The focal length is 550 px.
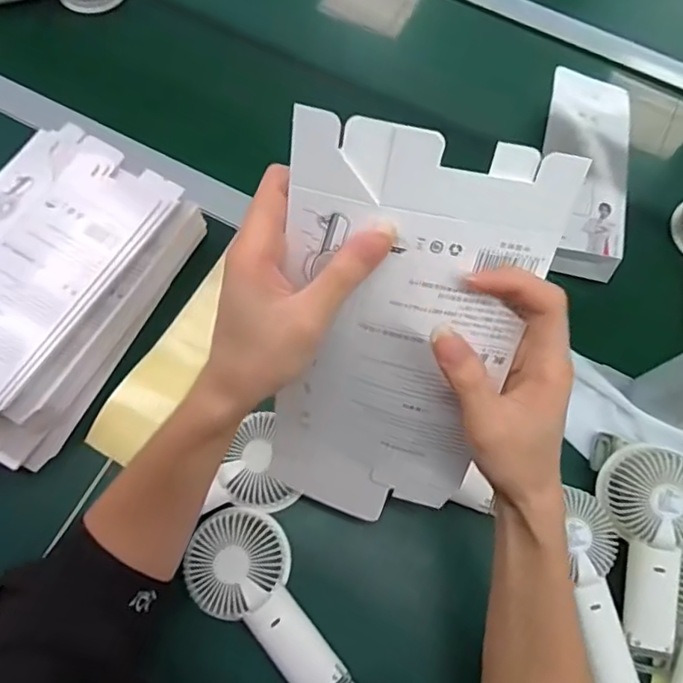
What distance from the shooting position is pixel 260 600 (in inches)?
17.36

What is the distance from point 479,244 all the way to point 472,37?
584 millimetres

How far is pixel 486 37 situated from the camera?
723 millimetres

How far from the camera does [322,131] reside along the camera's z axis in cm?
25.0

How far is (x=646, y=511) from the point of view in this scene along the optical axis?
0.449 meters

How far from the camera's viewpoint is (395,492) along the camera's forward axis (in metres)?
0.396

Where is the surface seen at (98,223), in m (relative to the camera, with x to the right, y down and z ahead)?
(-0.219, -0.106, 0.498)

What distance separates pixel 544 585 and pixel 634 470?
0.186 metres

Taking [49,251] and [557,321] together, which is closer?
[557,321]

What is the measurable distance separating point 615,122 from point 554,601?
0.525 m

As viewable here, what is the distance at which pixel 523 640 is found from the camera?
353 millimetres

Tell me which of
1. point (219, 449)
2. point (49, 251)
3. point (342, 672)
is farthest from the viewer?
point (49, 251)

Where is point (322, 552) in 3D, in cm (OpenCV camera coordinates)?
(-1.7, 19.3, 50.2)

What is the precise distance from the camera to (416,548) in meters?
0.514

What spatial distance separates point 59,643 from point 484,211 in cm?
35.2

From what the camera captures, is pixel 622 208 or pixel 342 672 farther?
pixel 622 208

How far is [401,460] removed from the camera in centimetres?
37.5

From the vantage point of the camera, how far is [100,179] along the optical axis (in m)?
0.518

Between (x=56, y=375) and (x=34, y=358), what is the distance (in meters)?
0.024

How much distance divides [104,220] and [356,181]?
327mm

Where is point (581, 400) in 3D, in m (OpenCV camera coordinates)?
(0.235, 0.057, 0.530)

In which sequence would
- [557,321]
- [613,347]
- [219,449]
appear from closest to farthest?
[557,321] < [219,449] < [613,347]

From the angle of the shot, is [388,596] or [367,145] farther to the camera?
[388,596]
